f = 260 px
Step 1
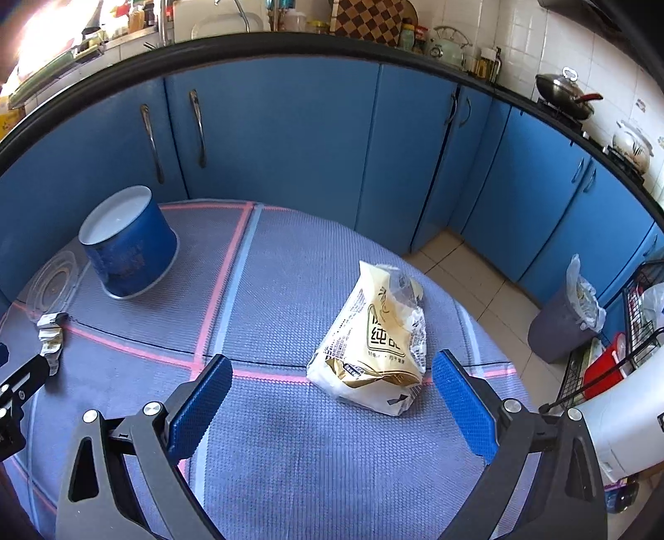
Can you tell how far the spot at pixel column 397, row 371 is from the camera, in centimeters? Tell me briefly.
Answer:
I'd estimate 10.8 centimetres.
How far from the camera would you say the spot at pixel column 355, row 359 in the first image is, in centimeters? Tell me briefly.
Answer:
Close to 11.6 centimetres.
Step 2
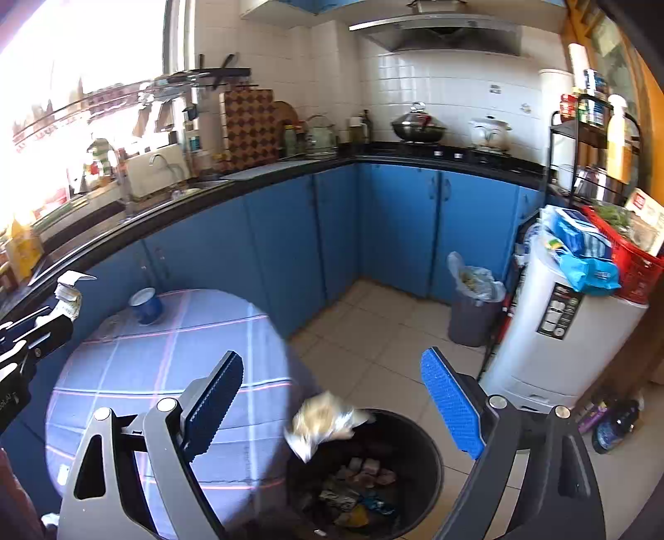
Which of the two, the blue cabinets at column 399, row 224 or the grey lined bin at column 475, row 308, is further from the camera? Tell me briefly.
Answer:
The farther one is the blue cabinets.
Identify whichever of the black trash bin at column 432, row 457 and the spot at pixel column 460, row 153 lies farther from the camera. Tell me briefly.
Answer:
The spot at pixel column 460, row 153 is further.
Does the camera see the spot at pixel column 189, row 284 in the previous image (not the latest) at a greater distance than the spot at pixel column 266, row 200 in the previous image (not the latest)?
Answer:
No
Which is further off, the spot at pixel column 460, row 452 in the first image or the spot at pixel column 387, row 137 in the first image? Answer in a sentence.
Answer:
The spot at pixel column 387, row 137 in the first image is the farther one.
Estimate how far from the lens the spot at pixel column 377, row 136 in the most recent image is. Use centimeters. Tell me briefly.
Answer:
It's roughly 158.9 centimetres from the lens.
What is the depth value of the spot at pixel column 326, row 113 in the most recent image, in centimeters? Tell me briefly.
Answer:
Maybe 143.5 centimetres.
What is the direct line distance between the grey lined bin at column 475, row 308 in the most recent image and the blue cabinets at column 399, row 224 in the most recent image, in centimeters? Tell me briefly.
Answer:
Approximately 58.1 centimetres.
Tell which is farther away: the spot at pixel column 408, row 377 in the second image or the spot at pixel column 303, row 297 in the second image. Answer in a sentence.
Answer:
The spot at pixel column 303, row 297 in the second image is the more distant one.
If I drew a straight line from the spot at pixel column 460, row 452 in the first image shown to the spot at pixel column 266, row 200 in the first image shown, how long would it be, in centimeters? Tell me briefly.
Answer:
About 43.2 centimetres apart.
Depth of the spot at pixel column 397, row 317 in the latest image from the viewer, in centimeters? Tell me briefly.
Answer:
I'd estimate 132.8 centimetres.
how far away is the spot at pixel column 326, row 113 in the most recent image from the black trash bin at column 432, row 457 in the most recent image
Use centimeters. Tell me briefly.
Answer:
It's about 180.4 centimetres.
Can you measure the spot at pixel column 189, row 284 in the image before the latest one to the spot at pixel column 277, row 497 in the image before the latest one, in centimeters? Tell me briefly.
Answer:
It comes to 14.7 centimetres.
